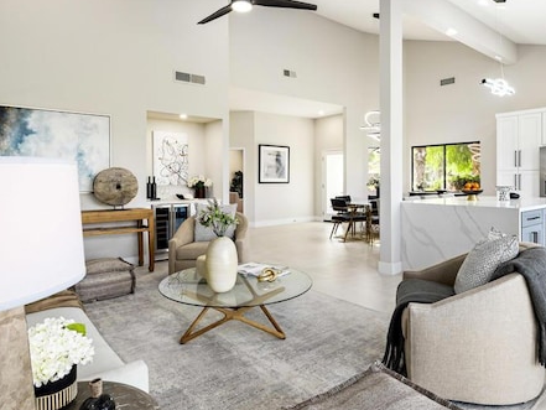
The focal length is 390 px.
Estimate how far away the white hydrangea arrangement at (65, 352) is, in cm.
122.3
